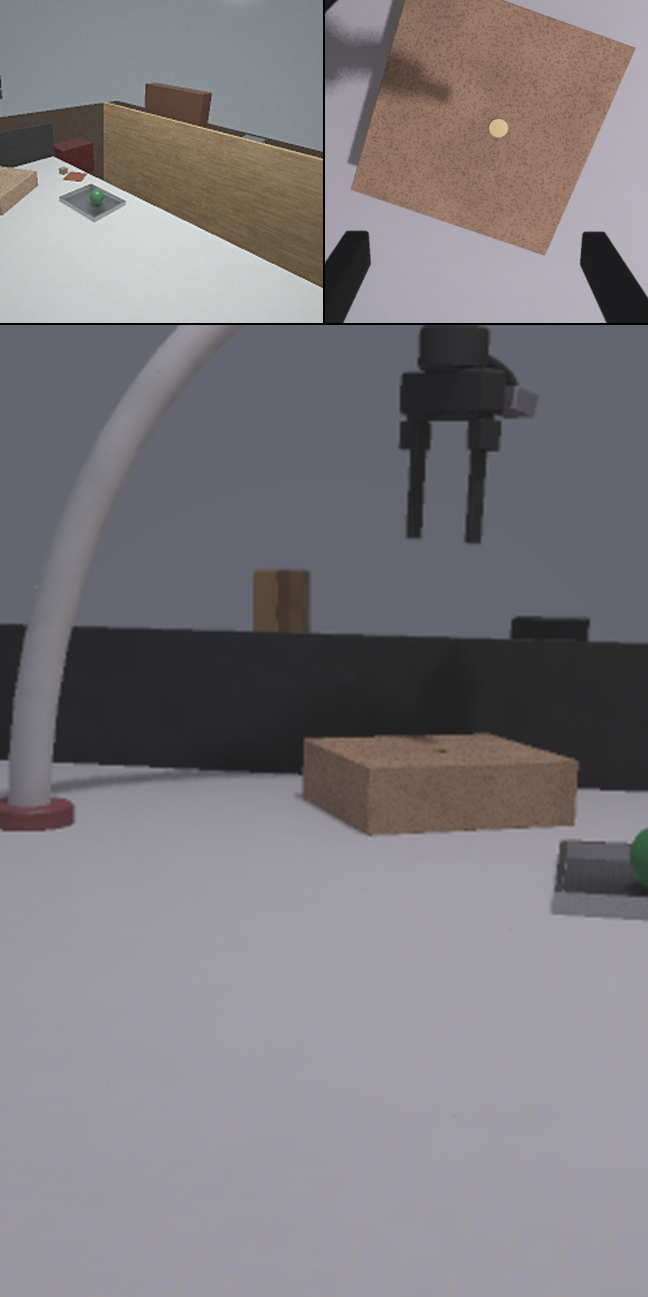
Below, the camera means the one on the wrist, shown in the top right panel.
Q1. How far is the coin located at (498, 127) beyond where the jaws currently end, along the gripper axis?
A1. 21.5 cm.

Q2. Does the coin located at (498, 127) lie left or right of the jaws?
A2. Right.

